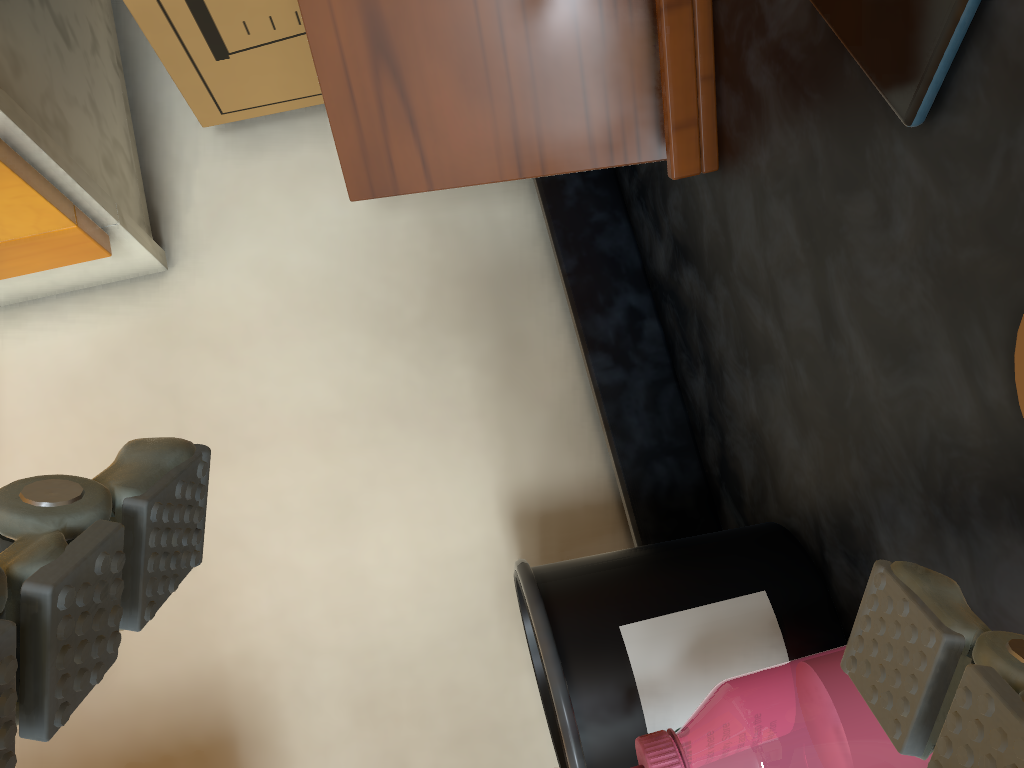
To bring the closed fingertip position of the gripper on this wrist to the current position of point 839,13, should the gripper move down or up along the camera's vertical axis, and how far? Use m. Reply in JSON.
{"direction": "up", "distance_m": 0.186}

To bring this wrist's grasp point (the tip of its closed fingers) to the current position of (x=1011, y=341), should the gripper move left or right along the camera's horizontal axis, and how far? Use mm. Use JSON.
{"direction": "right", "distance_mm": 180}

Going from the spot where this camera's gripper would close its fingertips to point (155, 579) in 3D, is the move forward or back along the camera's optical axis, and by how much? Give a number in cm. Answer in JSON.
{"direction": "back", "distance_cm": 2.1}

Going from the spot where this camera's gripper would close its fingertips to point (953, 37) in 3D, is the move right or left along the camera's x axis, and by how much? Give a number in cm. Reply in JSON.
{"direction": "right", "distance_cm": 15.0}

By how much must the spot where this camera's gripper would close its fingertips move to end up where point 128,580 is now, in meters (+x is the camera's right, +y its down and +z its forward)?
(-0.061, -0.002, -0.025)

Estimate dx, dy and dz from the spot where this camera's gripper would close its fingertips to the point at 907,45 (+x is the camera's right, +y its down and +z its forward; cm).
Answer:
(14.4, -15.7, 16.3)

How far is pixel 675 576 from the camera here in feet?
1.717

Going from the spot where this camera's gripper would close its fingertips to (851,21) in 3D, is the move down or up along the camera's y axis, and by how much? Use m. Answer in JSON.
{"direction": "up", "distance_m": 0.180}

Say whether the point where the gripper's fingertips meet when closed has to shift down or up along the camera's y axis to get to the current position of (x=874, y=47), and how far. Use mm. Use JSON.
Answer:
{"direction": "up", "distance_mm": 165}

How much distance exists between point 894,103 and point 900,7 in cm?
3.5

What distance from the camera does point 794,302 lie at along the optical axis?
18.52 inches

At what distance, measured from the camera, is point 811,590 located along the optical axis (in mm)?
514

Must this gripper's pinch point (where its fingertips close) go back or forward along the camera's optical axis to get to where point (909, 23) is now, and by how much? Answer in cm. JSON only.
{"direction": "forward", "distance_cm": 15.9}

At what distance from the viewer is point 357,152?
589 mm

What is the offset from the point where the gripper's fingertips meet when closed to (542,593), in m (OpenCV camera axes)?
(0.015, 0.101, 0.375)

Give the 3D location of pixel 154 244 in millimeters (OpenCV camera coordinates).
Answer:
(-312, -122, 720)

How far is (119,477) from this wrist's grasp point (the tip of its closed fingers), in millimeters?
69

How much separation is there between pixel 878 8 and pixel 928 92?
41mm

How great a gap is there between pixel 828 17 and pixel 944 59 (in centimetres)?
7.5

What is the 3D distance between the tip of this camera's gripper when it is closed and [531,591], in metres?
0.380
